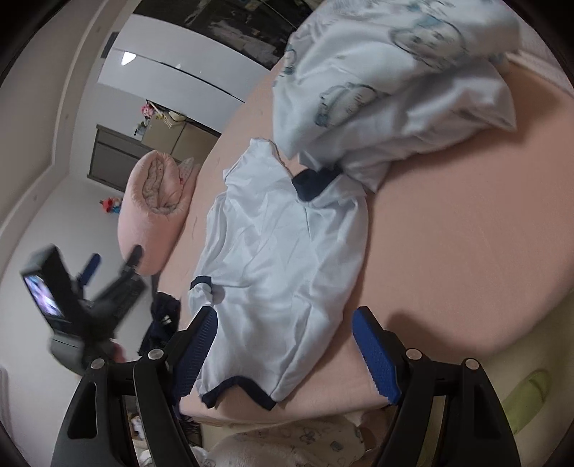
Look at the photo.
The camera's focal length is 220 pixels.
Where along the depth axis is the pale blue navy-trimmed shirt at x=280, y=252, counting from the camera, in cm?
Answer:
21.4 cm.
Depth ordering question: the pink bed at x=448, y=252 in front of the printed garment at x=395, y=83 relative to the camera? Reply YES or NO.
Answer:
NO.
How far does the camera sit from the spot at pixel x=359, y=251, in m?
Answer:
0.157 m.
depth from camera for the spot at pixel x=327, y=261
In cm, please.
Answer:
15.7 cm.
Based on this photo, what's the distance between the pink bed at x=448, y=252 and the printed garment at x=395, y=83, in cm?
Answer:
9.9 cm.
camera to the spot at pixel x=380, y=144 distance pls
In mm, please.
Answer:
125 mm.
